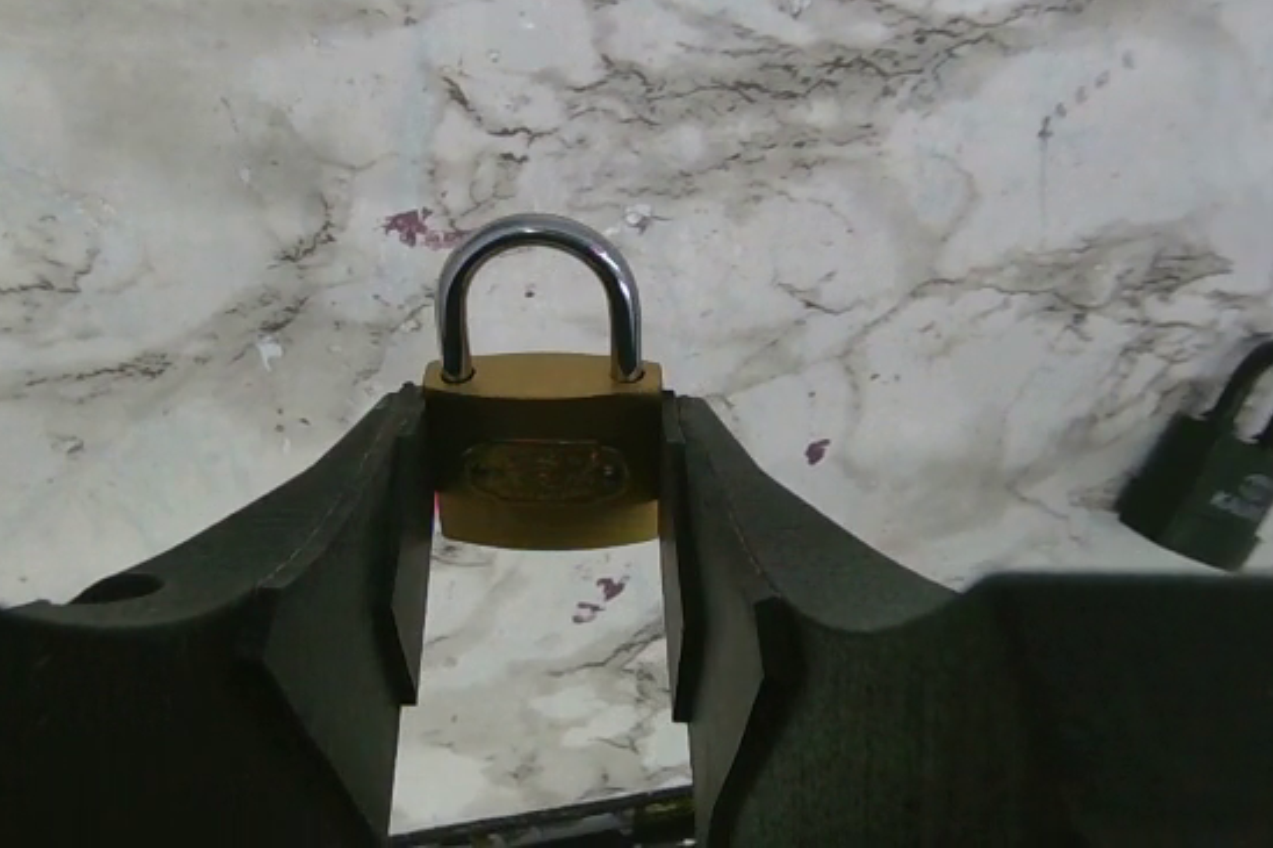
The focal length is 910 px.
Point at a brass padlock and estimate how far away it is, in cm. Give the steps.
Position in the image: (544, 440)
Endpoints: (543, 214), (543, 549)
Span in pixels = 549 - 214 = 335 px
True span ≈ 5.3 cm
Depth = focal length × true span / span in pixels = 910 × 5.3 / 335 = 14.4 cm
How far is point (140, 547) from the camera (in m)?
0.236
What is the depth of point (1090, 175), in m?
0.290
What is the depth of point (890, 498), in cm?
31.4
